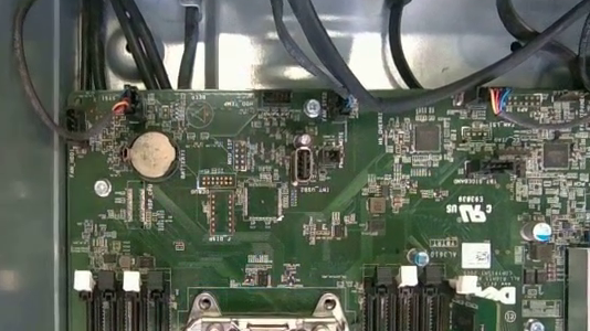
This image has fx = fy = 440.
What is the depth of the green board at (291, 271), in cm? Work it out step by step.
Physical span ≈ 22.5 cm
Opposite edges: (68, 258), (564, 288)
Span in pixels = √((564 − 68)² + (288 − 258)²) = 497 px
Distance = focal length × physical span / span in pixels = 440 × 22.5 / 497 = 19.9 cm
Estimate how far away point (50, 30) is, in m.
0.184
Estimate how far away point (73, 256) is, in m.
0.199
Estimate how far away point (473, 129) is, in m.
0.196
